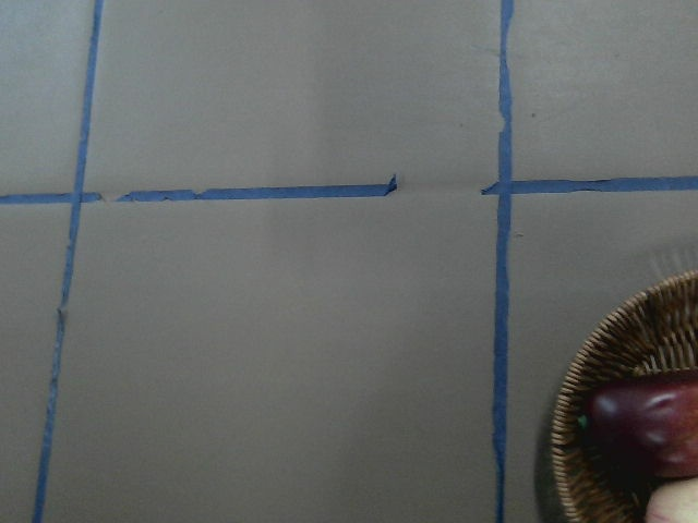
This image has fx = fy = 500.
What's the depth to point x=24, y=266?
Approx. 19.4 inches
Depth of point x=373, y=483 from the viewer?
Approx. 15.2 inches
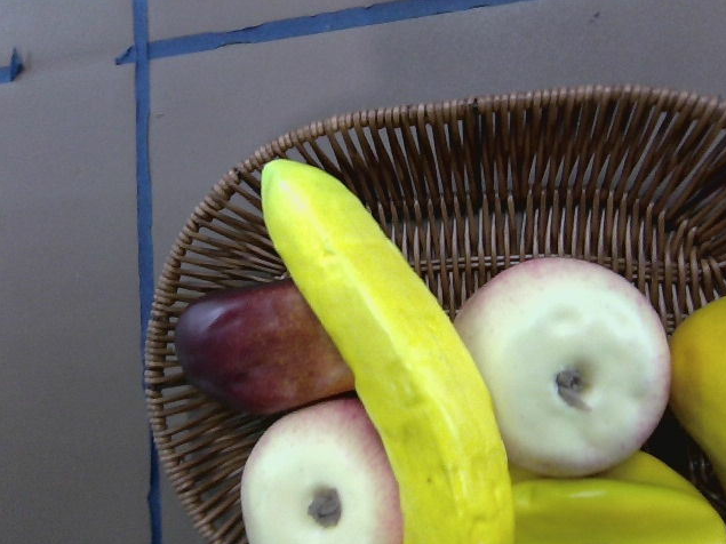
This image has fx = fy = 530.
What's the depth to point x=232, y=47?
Approx. 11.4 inches
Depth of point x=630, y=351 from the viewer?
Approx. 6.9 inches
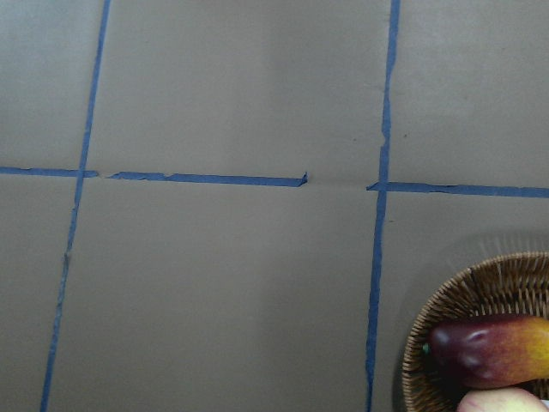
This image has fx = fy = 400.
What's the depth to point x=11, y=239?
Approx. 21.7 inches
Depth of point x=470, y=318 from the viewer?
Approx. 14.3 inches
